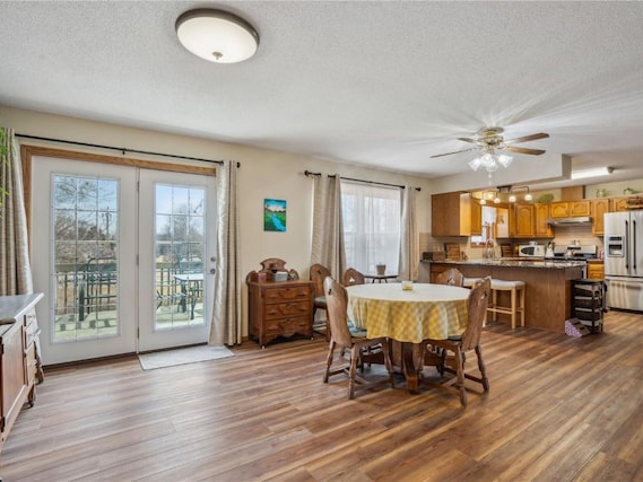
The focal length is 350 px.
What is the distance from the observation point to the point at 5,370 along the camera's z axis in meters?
1.95

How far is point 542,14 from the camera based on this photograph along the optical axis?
6.20 feet

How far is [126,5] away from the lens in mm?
1842

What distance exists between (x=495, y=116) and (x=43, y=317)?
4786 millimetres

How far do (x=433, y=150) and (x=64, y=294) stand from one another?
4.59 metres

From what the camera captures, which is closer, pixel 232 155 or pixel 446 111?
pixel 446 111

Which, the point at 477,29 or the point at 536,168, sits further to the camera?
the point at 536,168

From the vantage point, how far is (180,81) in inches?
108

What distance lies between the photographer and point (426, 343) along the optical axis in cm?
295

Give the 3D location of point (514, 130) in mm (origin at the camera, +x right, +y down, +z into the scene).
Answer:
(2055, -1180, 3743)

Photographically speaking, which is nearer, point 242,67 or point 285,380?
point 242,67

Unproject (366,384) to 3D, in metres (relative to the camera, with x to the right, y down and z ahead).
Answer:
(0.40, 1.26, 3.09)

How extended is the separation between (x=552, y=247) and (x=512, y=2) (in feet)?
25.4

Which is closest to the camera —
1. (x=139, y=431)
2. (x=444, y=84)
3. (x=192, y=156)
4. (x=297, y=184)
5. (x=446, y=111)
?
(x=139, y=431)

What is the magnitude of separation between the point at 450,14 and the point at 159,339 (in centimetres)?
404

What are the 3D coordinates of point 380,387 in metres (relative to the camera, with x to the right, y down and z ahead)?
(0.50, 1.26, 3.02)

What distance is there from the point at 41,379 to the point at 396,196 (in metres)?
5.27

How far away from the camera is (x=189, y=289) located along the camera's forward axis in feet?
13.8

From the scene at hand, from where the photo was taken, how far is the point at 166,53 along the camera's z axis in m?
2.32

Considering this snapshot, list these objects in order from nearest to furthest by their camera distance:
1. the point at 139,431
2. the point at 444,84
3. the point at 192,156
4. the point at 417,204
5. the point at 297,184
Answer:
1. the point at 139,431
2. the point at 444,84
3. the point at 192,156
4. the point at 297,184
5. the point at 417,204

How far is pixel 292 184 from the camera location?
495cm

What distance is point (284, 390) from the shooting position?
9.75 ft

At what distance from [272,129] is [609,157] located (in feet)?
15.6
